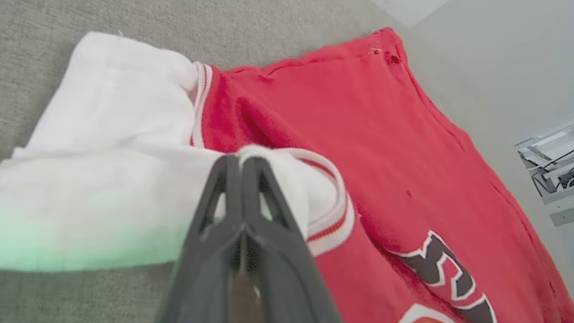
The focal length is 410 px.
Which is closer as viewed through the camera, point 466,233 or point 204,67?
point 204,67

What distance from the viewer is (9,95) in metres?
0.137

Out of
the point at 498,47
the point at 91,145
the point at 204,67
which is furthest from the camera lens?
the point at 498,47

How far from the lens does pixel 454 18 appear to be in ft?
2.783

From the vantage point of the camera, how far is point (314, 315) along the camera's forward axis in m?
0.065

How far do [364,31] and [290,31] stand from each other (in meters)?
0.118

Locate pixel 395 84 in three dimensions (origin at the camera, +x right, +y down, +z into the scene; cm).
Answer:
(8.9, -6.5, 35.2)

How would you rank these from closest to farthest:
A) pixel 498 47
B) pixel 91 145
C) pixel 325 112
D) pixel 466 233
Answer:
pixel 91 145 < pixel 325 112 < pixel 466 233 < pixel 498 47

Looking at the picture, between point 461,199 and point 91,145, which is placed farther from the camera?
point 461,199

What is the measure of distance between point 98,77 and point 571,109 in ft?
4.544

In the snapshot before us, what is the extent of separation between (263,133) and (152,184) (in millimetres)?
89

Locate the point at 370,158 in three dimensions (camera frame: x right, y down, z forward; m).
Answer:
(0.051, -0.003, 0.266)

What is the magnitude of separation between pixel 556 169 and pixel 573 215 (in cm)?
36.5

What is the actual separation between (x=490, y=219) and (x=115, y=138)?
326 millimetres

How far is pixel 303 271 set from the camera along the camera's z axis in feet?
0.234

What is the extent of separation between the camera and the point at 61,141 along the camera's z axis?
0.402 feet

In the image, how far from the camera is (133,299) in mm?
150

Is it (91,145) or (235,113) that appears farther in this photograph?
(235,113)

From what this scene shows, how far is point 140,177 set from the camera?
4.22 inches

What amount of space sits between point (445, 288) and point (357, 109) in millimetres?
119

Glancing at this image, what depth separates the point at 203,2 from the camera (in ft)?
0.749

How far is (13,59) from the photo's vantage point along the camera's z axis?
0.142m

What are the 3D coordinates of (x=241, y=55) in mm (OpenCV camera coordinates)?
(-26, -61, 232)
